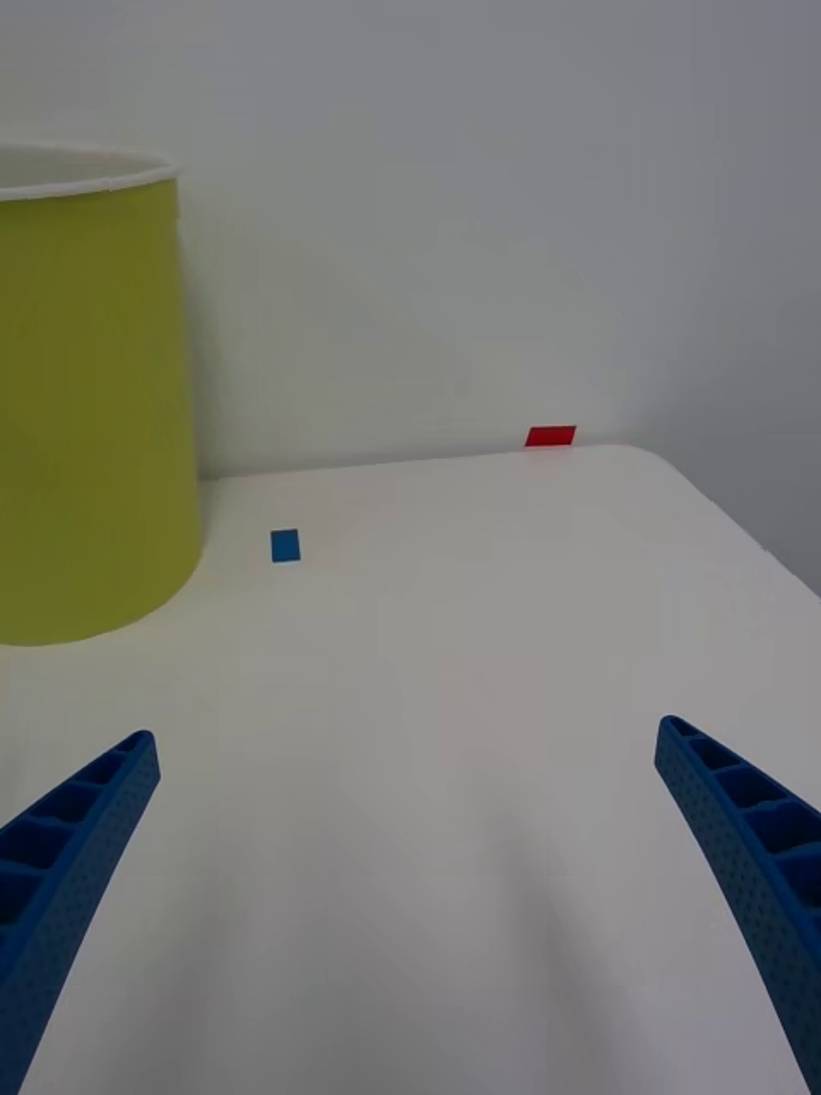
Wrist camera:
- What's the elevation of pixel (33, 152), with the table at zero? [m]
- about 0.225 m
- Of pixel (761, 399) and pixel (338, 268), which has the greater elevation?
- pixel (338, 268)
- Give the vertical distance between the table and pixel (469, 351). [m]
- about 0.090 m
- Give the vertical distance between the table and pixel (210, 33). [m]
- about 0.282 m
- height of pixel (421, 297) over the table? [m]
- about 0.134 m
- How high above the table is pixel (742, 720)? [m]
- about 0.000 m
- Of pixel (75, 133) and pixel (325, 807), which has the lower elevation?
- pixel (325, 807)
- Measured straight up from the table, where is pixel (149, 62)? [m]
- about 0.268 m
